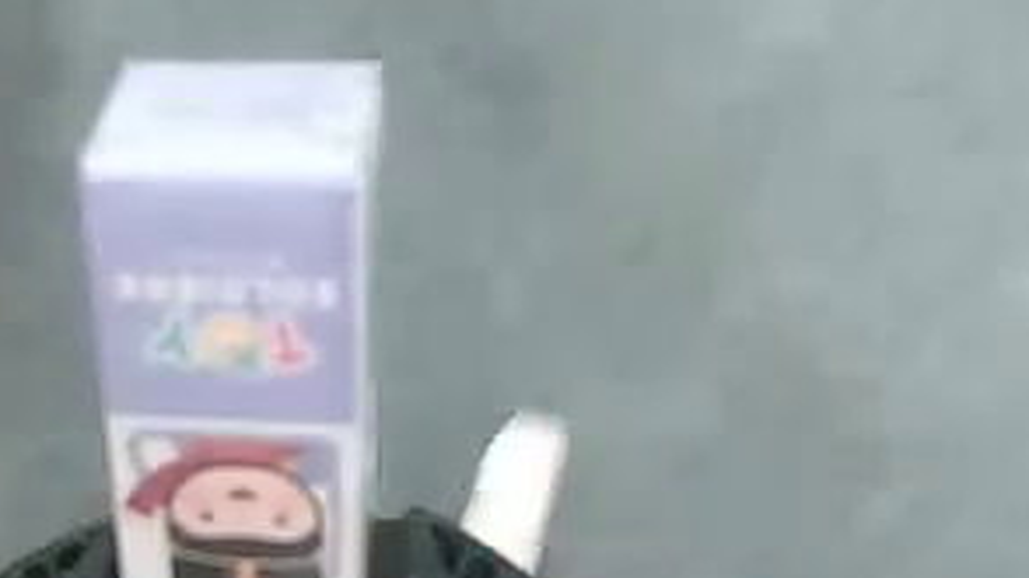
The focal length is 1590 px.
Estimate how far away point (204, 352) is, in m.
0.114
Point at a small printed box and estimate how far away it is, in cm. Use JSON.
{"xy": [222, 169], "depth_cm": 10.7}
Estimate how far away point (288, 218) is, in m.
0.108
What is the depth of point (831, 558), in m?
0.251
